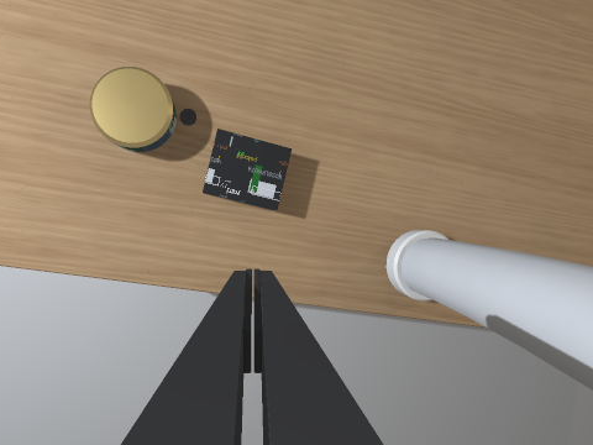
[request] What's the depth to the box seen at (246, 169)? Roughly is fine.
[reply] ~339 mm.
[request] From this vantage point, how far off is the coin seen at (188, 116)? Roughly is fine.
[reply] ~346 mm.
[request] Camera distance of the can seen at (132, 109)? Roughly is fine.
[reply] ~301 mm.
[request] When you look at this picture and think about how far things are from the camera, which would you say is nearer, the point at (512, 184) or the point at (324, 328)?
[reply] The point at (512, 184).
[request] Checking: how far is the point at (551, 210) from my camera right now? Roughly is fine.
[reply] ~477 mm.
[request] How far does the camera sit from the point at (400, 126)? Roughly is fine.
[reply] ~416 mm.
